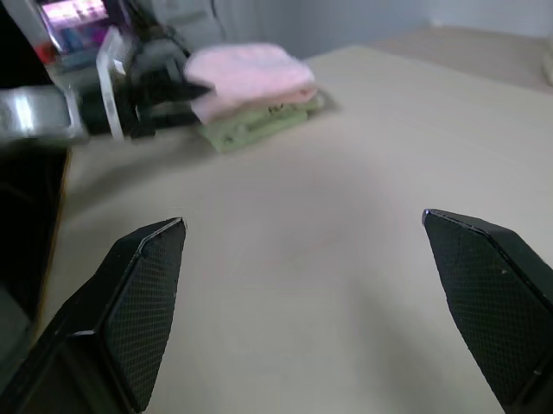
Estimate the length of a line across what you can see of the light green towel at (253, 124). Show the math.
Actual size ≈ 16.8 cm
Opposite edges: (209, 140), (323, 100)
Size in pixels = √((323 - 209)² + (140 - 100)²) = 121 px
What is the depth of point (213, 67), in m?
0.444
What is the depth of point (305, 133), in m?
0.450
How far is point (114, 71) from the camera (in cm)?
35.9
